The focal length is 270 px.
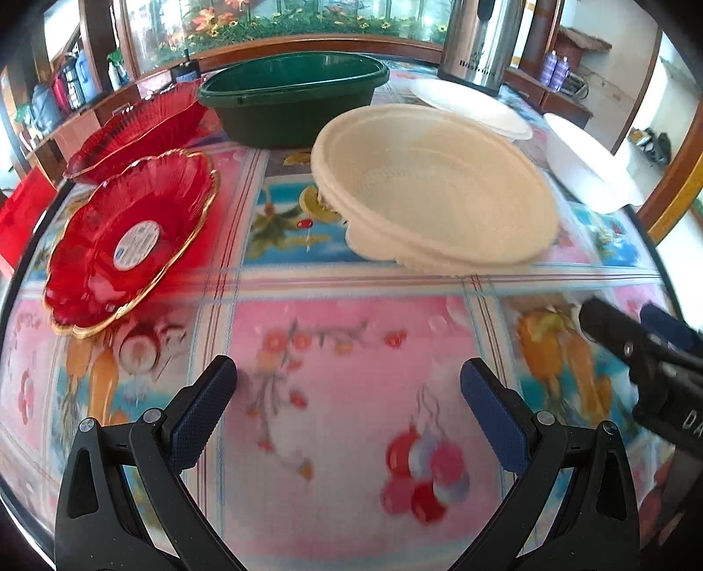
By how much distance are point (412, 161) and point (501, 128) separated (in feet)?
0.478

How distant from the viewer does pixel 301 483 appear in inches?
3.58

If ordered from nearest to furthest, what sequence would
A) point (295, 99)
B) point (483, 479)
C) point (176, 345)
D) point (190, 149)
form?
point (483, 479), point (176, 345), point (295, 99), point (190, 149)

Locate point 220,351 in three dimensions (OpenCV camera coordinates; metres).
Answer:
(-0.062, 0.031, 0.119)

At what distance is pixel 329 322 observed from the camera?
0.130 m

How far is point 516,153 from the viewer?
0.145 meters

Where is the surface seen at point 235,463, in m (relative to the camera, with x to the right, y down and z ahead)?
(-0.049, 0.077, 0.093)

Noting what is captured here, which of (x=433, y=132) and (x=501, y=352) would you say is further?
(x=433, y=132)

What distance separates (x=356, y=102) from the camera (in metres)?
0.186

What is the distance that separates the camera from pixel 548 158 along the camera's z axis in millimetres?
213

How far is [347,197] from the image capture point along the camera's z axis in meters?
0.107

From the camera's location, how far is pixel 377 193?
0.552 ft

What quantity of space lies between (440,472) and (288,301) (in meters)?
0.110

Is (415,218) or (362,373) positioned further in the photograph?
(415,218)

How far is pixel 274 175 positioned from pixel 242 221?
50 mm

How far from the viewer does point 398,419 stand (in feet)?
0.353

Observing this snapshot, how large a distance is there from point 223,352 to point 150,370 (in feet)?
0.151

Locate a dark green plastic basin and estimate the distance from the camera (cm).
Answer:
(295, 97), 15.5 cm
